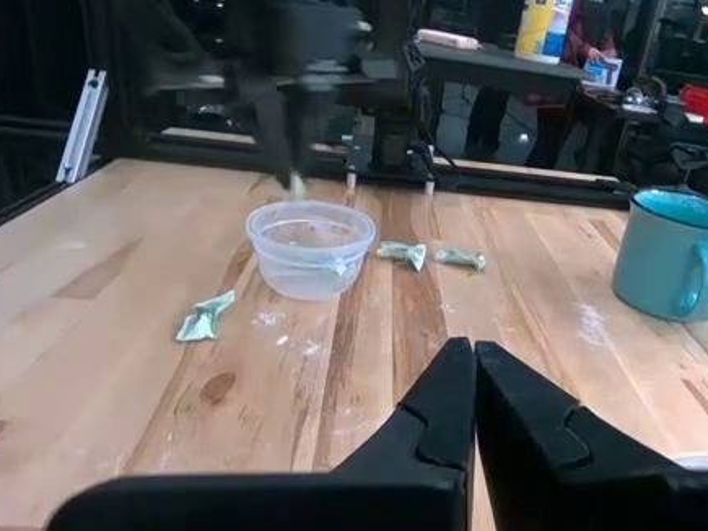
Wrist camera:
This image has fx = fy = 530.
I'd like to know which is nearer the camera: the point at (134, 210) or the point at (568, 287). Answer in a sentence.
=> Out of the point at (134, 210) and the point at (568, 287), closest to the camera is the point at (568, 287).
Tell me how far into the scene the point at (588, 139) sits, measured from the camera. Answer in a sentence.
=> Looking through the camera, the point at (588, 139) is about 270.5 cm away.
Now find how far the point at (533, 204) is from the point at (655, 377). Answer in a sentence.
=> The 3D distance between the point at (655, 377) and the point at (533, 204) comes to 38.2 cm.
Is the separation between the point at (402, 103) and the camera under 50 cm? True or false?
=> False.
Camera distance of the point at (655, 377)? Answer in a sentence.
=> The depth of the point at (655, 377) is 37.6 cm.
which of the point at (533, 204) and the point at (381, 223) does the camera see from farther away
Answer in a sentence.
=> Looking at the point at (533, 204) and the point at (381, 223), the one further back is the point at (533, 204).
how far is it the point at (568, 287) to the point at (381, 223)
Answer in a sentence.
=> The actual distance between the point at (568, 287) and the point at (381, 223) is close to 22.0 cm.
